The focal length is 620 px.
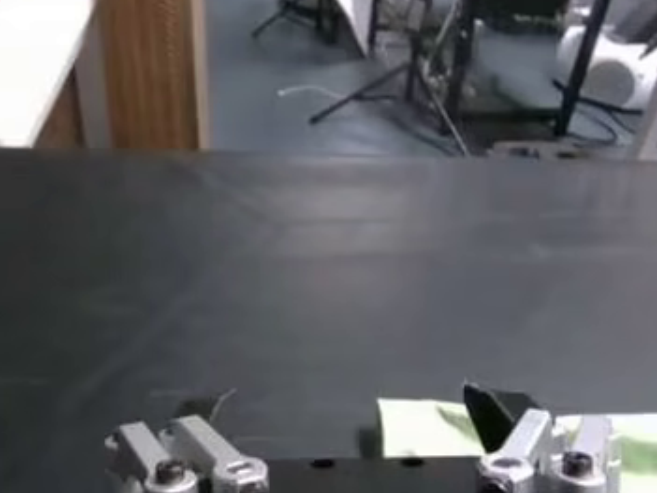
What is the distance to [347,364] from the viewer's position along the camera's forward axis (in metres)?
0.282

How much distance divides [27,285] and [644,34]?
296.6cm

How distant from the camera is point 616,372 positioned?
0.294 meters

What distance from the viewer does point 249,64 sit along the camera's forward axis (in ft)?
9.195

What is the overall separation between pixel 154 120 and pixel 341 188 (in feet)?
2.061

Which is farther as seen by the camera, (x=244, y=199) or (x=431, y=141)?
(x=431, y=141)

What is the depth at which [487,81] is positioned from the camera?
113.70 inches

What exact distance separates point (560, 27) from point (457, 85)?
6.142 feet

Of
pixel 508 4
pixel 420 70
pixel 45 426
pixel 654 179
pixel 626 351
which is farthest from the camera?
pixel 508 4

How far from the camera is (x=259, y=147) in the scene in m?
2.171

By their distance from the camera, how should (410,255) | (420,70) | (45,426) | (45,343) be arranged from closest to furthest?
(45,426), (45,343), (410,255), (420,70)

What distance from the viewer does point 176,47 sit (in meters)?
0.834

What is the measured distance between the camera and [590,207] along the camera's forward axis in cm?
41.7

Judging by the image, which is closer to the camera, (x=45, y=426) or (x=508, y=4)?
(x=45, y=426)

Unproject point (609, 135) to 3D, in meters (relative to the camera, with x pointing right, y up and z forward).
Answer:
(1.139, 0.447, 2.486)

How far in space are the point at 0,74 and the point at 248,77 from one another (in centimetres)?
222.6

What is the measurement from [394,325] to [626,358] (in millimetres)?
116

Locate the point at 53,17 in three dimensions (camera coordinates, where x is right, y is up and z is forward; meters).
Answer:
(-0.299, 0.248, 0.668)

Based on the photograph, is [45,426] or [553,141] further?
[553,141]

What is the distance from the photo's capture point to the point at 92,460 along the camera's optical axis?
0.230 m

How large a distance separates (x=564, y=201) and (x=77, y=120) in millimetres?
794

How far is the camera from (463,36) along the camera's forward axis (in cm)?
211.0

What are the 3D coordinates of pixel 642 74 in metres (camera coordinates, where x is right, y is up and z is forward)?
(1.326, 0.724, 2.580)
